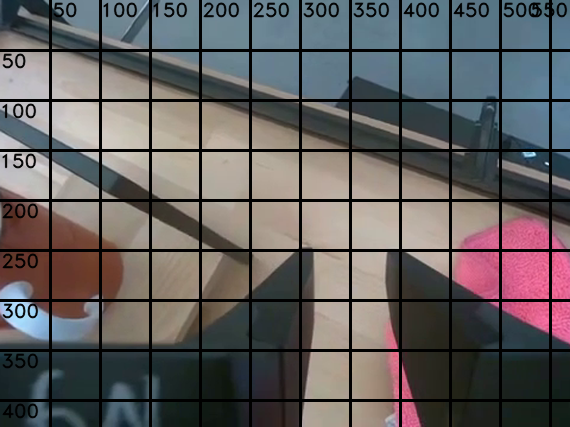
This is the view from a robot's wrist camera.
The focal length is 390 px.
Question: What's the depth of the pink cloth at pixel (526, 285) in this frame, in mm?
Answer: 278 millimetres.

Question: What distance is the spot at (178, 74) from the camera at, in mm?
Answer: 450 millimetres.

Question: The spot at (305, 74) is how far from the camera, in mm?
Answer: 1537 millimetres.

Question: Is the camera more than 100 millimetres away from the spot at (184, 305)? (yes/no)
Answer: Yes.

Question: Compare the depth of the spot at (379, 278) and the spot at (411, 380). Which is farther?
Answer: The spot at (379, 278).

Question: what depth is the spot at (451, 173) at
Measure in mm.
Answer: 321 millimetres.

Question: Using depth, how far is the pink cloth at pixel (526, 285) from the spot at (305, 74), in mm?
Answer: 1404 millimetres.

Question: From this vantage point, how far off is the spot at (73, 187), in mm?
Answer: 391 millimetres.

